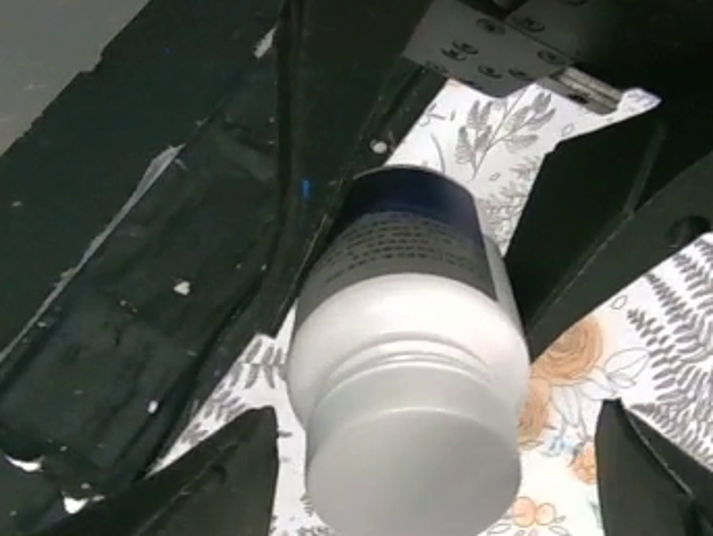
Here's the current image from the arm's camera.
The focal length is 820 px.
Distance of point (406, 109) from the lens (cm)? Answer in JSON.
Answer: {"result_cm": 39.4}
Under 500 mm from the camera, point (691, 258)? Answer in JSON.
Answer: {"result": true}
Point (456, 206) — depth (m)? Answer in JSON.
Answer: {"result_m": 0.194}
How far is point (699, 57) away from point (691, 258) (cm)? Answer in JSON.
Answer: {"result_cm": 26.4}
